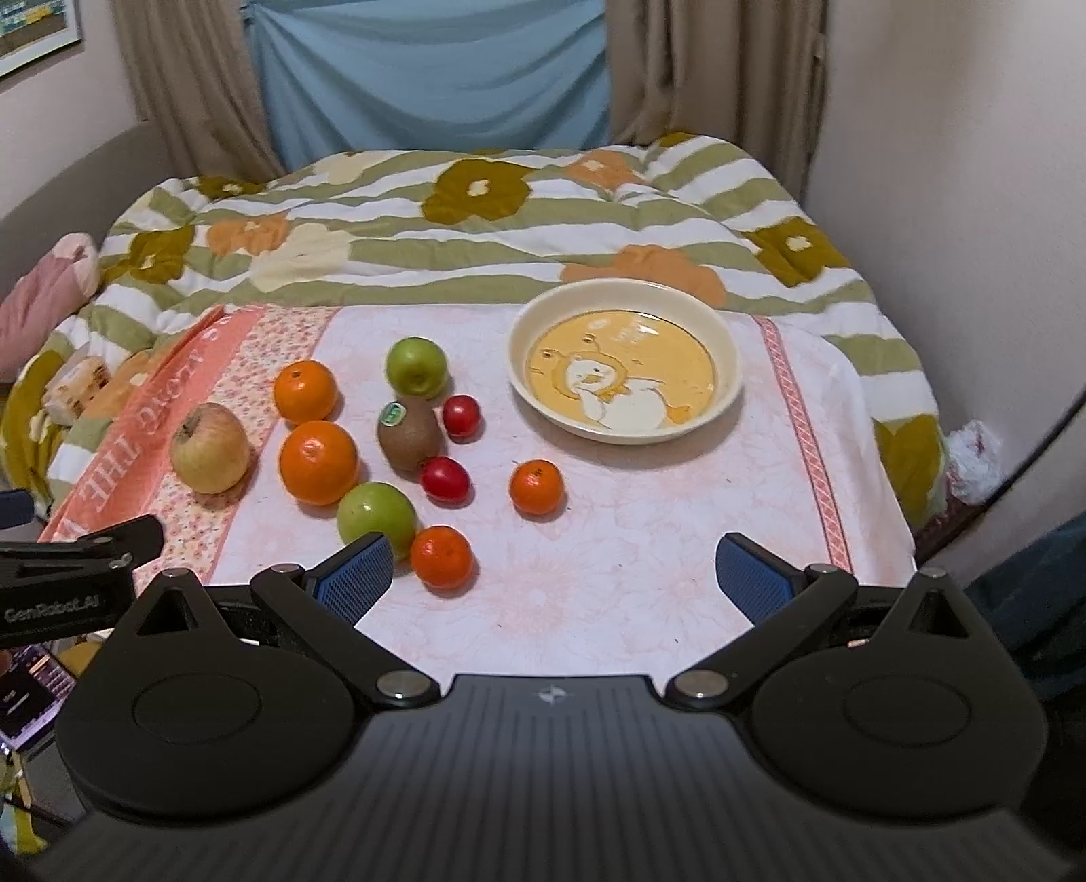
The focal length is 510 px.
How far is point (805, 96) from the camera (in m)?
1.099
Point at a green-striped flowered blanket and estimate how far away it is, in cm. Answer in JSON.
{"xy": [684, 212], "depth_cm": 93.1}
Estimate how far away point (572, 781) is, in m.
0.042
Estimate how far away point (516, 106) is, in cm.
138.1
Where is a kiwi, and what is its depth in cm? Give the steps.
Pixel: (408, 433)
Endpoints: (380, 447), (437, 419)
Size in the image = √((437 − 380)² + (447 − 419)²) = 64 px
True size ≈ 4.7 cm
Distance = focal length × true size / size in the image = 510 × 4.7 / 64 = 37.5 cm
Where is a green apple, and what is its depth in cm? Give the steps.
Pixel: (416, 368)
Endpoints: (385, 367), (446, 367)
Size in the image = 446 − 385 = 61 px
True size ≈ 5.1 cm
Distance = focal length × true size / size in the image = 510 × 5.1 / 61 = 42.6 cm
